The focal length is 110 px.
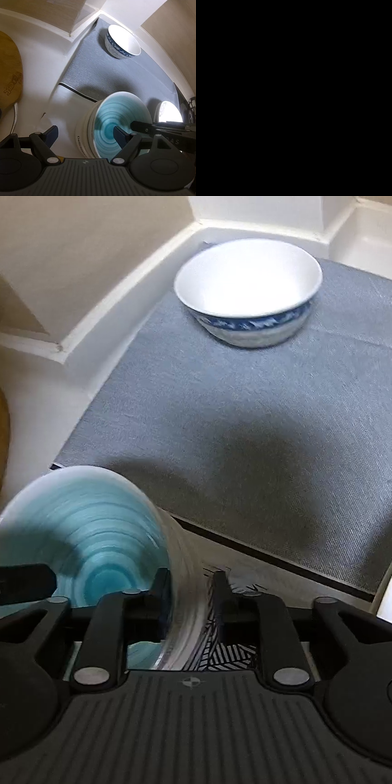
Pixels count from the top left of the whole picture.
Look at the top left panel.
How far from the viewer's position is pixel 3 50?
0.161m

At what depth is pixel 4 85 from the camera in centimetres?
14.8

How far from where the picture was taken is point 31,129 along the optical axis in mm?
165

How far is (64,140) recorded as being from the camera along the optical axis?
18.6 cm

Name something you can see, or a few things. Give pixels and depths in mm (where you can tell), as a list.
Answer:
- teal bowl [121,119]: 209 mm
- white bowl [83,135]
- counter [41,90]: 197 mm

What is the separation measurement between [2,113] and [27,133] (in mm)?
56

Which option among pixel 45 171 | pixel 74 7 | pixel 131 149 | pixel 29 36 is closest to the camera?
pixel 45 171

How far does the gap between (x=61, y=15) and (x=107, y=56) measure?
175mm

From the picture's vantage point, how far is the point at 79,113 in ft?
0.716

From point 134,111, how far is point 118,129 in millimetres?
80

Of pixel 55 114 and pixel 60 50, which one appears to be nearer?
pixel 55 114

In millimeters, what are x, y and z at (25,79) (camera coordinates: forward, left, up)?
(187, 140, 38)

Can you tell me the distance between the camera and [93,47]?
28.9 centimetres

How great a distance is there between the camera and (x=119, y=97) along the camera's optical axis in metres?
0.180

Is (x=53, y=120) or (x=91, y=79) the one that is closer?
(x=53, y=120)

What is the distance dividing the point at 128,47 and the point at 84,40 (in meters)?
0.148

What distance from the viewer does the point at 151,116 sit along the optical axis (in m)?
0.327

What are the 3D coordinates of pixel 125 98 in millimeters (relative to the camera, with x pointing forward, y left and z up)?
(186, -46, -1)
